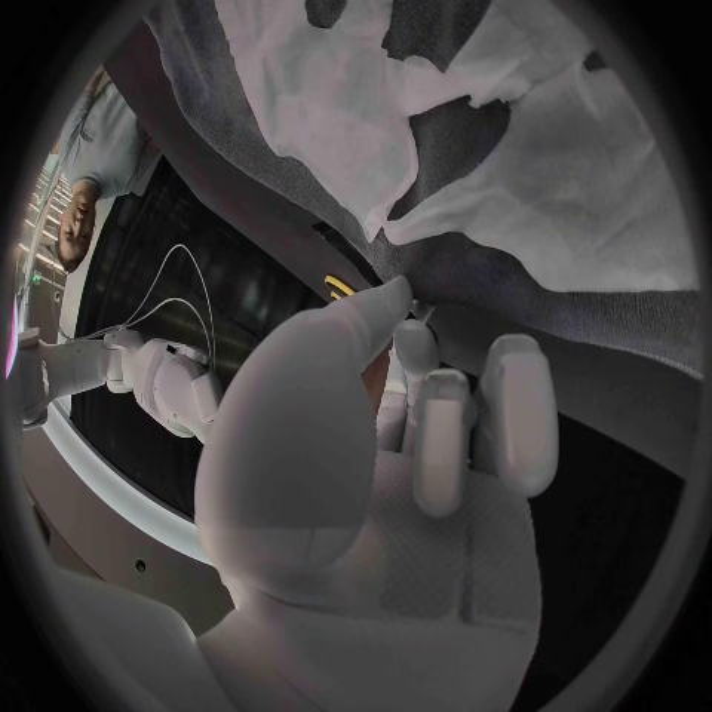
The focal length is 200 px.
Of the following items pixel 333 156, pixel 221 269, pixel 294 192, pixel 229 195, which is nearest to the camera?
pixel 333 156

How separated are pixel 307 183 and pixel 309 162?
0.081 ft

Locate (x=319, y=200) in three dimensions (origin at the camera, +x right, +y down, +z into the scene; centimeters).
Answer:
(-2.8, -9.2, 12.8)

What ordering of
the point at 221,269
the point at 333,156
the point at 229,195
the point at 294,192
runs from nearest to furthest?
the point at 333,156, the point at 294,192, the point at 229,195, the point at 221,269

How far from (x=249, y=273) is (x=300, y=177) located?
94.4 cm

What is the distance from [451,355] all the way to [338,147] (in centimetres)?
24.9

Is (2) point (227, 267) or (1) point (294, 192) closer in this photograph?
(1) point (294, 192)

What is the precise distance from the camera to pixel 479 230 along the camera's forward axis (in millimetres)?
73

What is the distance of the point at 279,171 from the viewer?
0.11 metres

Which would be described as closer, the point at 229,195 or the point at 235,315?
the point at 229,195

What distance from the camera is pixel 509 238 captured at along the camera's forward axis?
0.06 m

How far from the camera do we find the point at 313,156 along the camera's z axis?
9.0cm

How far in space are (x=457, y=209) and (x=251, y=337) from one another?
43.28 inches

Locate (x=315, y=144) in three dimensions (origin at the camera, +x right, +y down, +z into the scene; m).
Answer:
(-0.023, -0.091, 0.082)

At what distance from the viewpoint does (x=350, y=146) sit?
7.5 cm

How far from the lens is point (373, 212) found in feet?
0.35

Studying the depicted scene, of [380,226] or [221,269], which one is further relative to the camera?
[221,269]

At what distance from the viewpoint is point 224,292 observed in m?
0.85

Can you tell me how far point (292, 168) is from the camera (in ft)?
0.36

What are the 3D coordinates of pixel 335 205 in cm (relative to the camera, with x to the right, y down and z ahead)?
(-1.6, -8.7, 12.7)

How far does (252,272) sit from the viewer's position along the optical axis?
888mm

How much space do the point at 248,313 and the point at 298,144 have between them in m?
1.00
